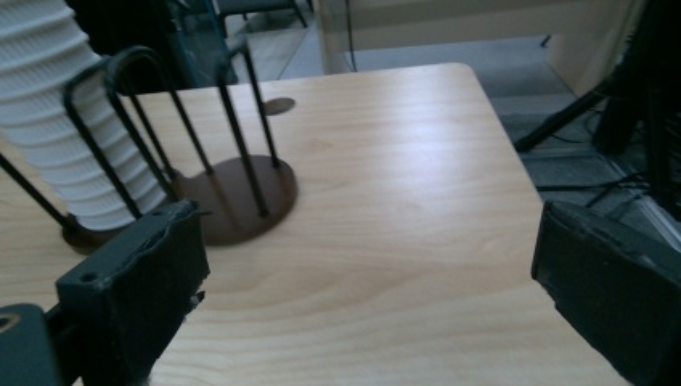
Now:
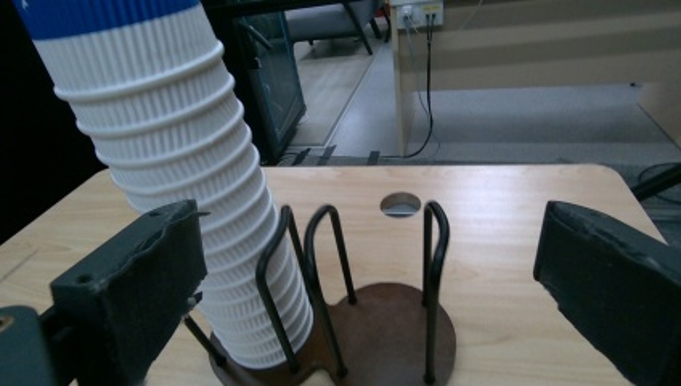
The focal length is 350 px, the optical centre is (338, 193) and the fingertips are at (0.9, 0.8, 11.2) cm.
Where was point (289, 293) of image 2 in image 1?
[131, 163]
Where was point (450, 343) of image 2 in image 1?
[289, 188]
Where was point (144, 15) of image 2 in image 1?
out of view
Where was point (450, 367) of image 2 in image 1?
[287, 206]
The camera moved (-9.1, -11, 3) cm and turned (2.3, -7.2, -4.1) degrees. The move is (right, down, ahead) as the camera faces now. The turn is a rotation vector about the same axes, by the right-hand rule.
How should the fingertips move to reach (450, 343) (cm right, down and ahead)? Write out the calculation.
Match in image 1: (289, 188)
Lens distortion: small
With the camera's turn undone = (289, 188) rotated by (-2.3, 7.2, 4.1) degrees = (333, 200)
Shift in y = 200 - 343 = -143 px
Pixels from centre = 200 - 193 = 7 px
Depth = (focal length * move down - pixels from centre * move ahead) / shift = (350 * (-11) - 7 * 3) / (-143) = (-3850 - 21) / (-143) = -3871 / (-143) = 27.1 cm
Right of the camera = (x - centre x) * depth / focal length = (450 - 338) * 27.1 / 350 = 8.7 cm
Down from the camera = (y - centre y) * depth / focal length = (343 - 193) * 27.1 / 350 = 11.6 cm
From the fingertips = (right, down, depth) - fingertips = (8.7, 11.6, 27.1) - (0.9, 0.8, 11.2) = (7.8, 10.8, 15.9) cm
Would closing now pinch that exact spot? no
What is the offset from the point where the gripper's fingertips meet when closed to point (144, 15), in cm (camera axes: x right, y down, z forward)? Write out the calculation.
Match in image 1: out of view, so can't triangulate
Depth ~ 13.8 cm
Right of the camera = (x - centre x) * depth / focal length = (144 - 338) * 13.8 / 350 = -7.6 cm
Down from the camera = (y - centre y) * depth / focal length = (15 - 193) * 13.8 / 350 = -7.0 cm
From the fingertips = (right, down, depth) - fingertips = (-7.6, -7.0, 13.8) - (0.9, 0.8, 11.2) = (-8.5, -7.8, 2.6) cm
Would closing now pinch that exact spot? no
